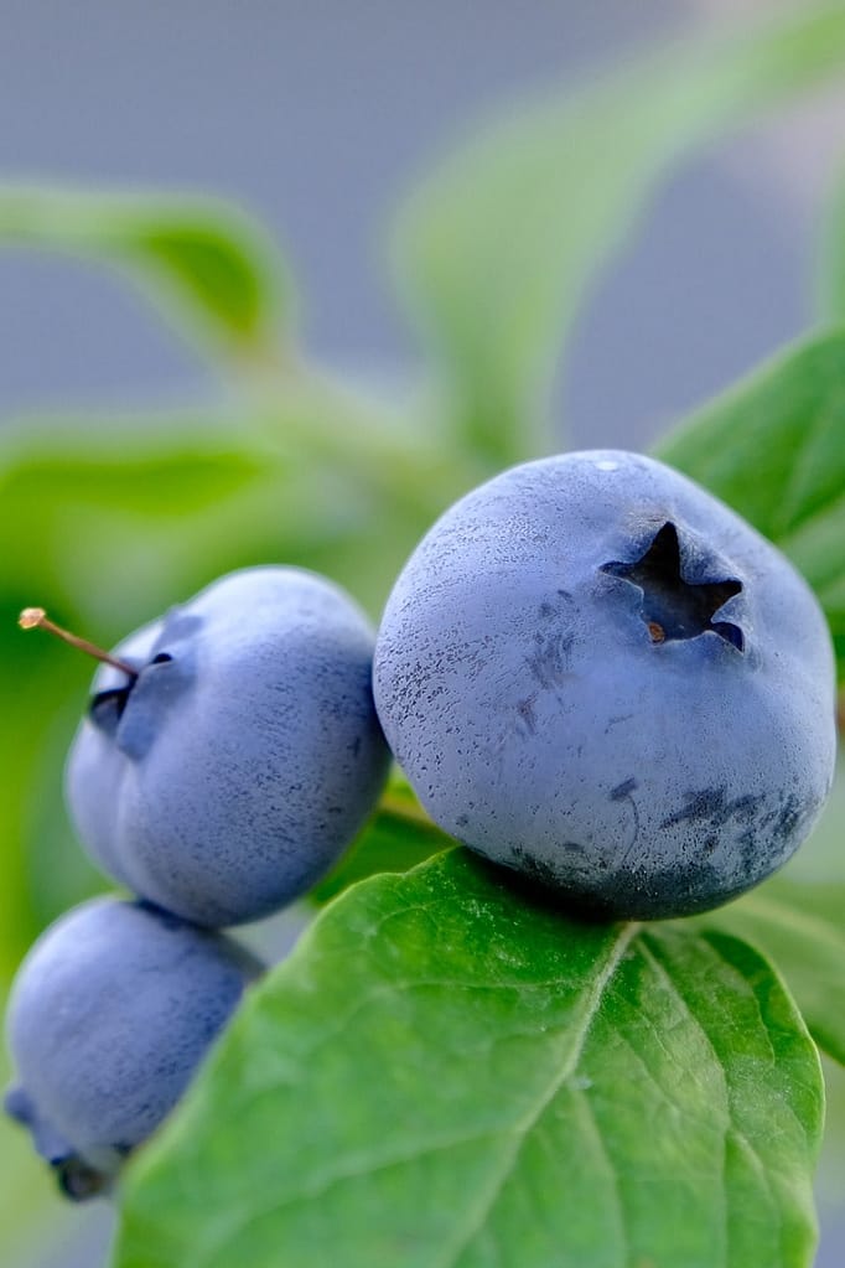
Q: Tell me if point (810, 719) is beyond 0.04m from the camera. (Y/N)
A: Y
